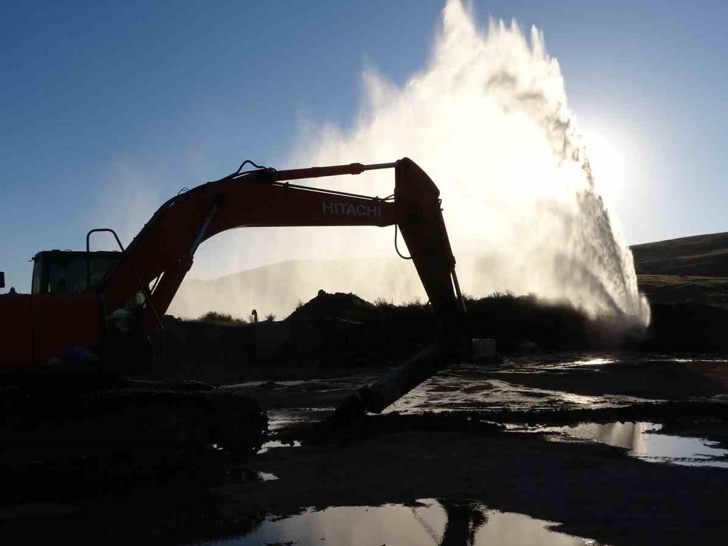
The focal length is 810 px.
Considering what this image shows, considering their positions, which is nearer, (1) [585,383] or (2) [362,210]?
(2) [362,210]

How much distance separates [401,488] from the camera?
26.2 ft

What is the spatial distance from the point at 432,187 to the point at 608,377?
9267mm

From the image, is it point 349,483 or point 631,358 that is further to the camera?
point 631,358

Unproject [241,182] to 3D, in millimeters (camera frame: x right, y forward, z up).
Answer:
(-1721, 11220, 1270)

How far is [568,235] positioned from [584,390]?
48.3ft

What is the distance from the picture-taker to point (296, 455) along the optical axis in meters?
9.90

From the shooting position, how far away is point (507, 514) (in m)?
6.87

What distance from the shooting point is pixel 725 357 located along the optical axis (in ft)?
85.5

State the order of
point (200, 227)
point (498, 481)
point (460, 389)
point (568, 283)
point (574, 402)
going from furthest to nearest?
point (568, 283) → point (460, 389) → point (574, 402) → point (200, 227) → point (498, 481)

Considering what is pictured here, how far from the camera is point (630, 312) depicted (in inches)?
1187

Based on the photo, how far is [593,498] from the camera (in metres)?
7.29

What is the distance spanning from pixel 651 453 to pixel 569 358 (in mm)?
17058

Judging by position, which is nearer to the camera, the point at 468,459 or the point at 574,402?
the point at 468,459

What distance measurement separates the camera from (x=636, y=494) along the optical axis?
291 inches

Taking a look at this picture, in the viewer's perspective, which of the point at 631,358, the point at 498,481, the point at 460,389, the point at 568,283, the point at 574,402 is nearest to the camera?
the point at 498,481

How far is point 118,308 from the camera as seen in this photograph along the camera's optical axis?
9490mm

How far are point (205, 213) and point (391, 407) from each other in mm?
5935

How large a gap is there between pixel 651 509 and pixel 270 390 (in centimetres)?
1393

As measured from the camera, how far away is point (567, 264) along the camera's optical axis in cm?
3142

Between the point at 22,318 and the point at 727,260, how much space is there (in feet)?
252

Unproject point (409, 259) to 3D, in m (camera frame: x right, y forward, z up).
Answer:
(0.71, 12.54, 0.21)

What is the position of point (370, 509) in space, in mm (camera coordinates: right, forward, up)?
(55, 7145, -2092)
